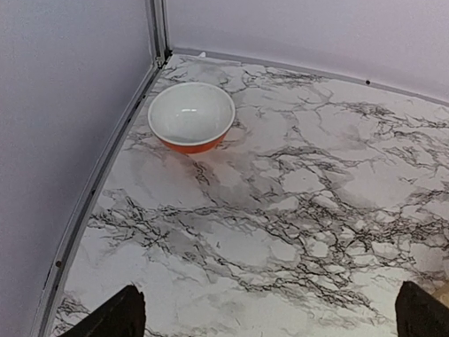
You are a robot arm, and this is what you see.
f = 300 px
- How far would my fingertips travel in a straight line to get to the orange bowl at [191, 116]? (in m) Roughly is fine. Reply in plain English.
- The distance from the fingertips to the orange bowl is 0.36m.
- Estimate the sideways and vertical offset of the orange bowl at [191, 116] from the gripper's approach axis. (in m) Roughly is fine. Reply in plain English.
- Aligning the claw with the orange bowl at [191, 116] in the tool frame takes 0.11m to the left and 0.05m down.
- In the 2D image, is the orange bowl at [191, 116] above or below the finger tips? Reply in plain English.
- The orange bowl at [191, 116] appears above the finger tips in the 2D image.
